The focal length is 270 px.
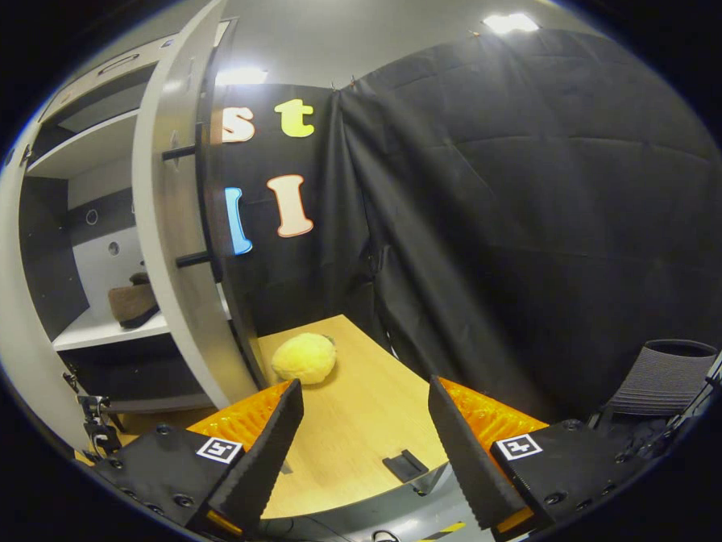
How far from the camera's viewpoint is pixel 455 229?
80.3 centimetres

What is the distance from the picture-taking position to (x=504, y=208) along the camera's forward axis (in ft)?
2.11

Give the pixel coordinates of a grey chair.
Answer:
(661, 376)

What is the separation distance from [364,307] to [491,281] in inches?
25.73

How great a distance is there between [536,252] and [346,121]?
1.17 metres

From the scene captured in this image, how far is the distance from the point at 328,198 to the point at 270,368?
2.931 feet

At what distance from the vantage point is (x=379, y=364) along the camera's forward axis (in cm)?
69.5

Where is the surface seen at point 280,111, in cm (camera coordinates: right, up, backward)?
(-39.9, 89.2, -99.3)

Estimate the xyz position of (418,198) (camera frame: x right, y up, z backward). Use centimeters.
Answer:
(21.4, 30.9, -90.6)

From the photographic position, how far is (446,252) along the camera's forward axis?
85.8 cm

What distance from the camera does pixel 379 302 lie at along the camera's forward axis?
1.18 meters

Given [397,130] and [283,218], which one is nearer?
[397,130]

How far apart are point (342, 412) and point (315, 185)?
3.561 ft

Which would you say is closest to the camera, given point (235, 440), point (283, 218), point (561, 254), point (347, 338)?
point (235, 440)

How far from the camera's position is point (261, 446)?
71 millimetres

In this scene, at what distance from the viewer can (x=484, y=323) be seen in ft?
2.50

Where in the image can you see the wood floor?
(363, 416)

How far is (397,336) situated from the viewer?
109.3 cm

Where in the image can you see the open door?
(169, 222)

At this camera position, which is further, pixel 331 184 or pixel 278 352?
pixel 331 184

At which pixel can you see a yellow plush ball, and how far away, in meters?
(304, 357), 0.638 meters
